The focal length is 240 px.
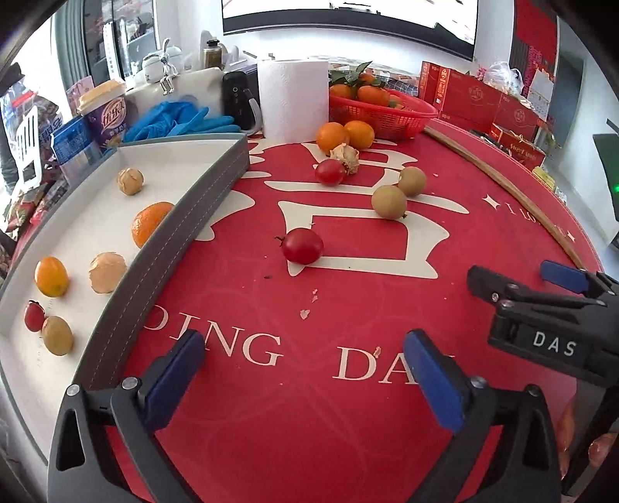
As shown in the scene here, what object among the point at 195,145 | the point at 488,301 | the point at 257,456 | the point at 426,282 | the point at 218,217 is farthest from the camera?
the point at 195,145

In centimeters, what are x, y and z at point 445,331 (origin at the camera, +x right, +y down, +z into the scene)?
(8.0, 3.8, 11.3)

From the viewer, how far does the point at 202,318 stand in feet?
0.39

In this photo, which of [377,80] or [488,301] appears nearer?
[488,301]

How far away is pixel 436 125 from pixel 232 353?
47.6 centimetres

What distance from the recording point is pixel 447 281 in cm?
13.3

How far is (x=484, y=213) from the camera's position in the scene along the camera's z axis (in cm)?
17.9

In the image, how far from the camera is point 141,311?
109 mm

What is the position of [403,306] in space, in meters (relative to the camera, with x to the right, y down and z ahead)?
(0.056, 0.024, 0.124)

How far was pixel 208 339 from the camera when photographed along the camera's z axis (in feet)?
0.37

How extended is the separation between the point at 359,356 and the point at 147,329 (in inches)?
4.66

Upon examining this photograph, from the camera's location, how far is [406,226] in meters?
0.16

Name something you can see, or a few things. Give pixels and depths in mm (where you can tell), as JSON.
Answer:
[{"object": "tangerine", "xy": [149, 222], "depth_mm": 123}, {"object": "husked fruit", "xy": [345, 156], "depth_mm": 185}, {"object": "small tomato", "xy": [33, 316]}, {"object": "green-brown fruit", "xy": [58, 336]}, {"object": "tray", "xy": [217, 182], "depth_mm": 162}, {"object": "small orange fruit", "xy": [50, 276]}]

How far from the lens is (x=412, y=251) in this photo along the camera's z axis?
0.487 ft

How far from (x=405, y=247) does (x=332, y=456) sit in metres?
0.13

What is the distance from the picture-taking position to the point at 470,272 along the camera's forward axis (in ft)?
0.41

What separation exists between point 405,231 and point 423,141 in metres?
0.21

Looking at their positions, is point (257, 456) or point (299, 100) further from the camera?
point (299, 100)
